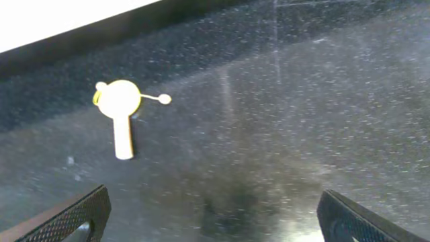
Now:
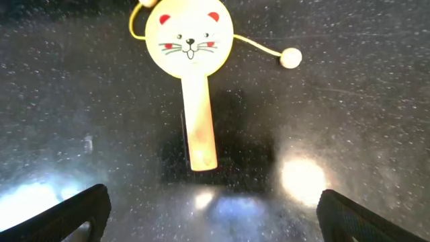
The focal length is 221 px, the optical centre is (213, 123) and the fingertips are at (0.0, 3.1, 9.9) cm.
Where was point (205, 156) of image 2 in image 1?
[127, 152]
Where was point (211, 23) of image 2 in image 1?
[127, 91]
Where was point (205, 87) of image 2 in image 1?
[128, 120]
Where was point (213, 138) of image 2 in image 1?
[131, 142]
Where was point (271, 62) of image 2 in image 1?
[158, 103]
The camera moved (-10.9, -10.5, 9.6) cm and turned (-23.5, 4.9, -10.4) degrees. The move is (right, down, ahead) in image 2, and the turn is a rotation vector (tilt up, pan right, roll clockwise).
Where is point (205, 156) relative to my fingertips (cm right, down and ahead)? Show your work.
Same point in image 1: (127, 152)
Lens distortion: small
Corrected for the turn = (127, 152) rotated by (23.5, -4.9, 10.4) degrees = (104, 40)
Shift in y = 40 - 156 = -116 px
Pixels from centre = 40 - 123 = -83 px
Depth = (focal length * move down - pixels from centre * move ahead) / shift = (221 * (-10.5) - (-83) * 9.6) / (-116) = (-2320.5 - (-796.8)) / (-116) = -1523.7 / (-116) = 13.1 cm
Right of the camera = (x - centre x) * depth / focal length = (205 - 213) * 13.1 / 221 = -0.5 cm
Down from the camera = (y - centre y) * depth / focal length = (156 - 123) * 13.1 / 221 = 2.0 cm
Offset = (right, down, depth) - fingertips = (-0.5, 2.0, 13.1) - (0.0, 3.1, 9.9) = (-0.5, -1.1, 3.2) cm
If I closed now, would that point be between the fingertips? no
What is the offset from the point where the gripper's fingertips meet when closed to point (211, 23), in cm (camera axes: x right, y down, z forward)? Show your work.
Same point in image 1: (127, 91)
Lens distortion: small
Corrected for the turn = (127, 91) rotated by (23.5, -4.9, 10.4) degrees = (104, -39)
Shift in x = 104 - 211 = -107 px
Pixels from centre = 104 - 213 = -109 px
Depth = (focal length * move right - pixels from centre * move ahead) / shift = (221 * (-10.9) - (-109) * 9.6) / (-107) = (-2408.9 - (-1046.4)) / (-107) = -1362.5 / (-107) = 12.7 cm
Right of the camera = (x - centre x) * depth / focal length = (211 - 213) * 12.7 / 221 = -0.1 cm
Down from the camera = (y - centre y) * depth / focal length = (23 - 123) * 12.7 / 221 = -5.7 cm
Offset = (right, down, depth) - fingertips = (-0.1, -5.7, 12.7) - (0.0, 3.1, 9.9) = (-0.1, -8.8, 2.8) cm
If I closed now, would that point be between the fingertips? no
